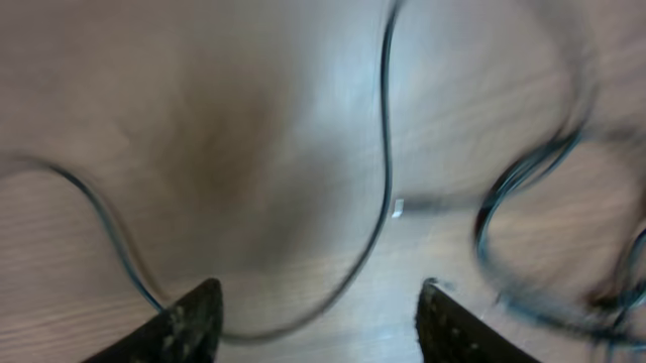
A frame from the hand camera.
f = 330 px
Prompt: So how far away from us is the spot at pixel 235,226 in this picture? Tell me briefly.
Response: 24.6 cm, roughly.

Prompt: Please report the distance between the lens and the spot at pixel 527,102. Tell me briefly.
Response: 23.7 cm.

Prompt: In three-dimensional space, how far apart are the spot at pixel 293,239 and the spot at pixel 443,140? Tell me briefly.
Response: About 13.4 cm apart.

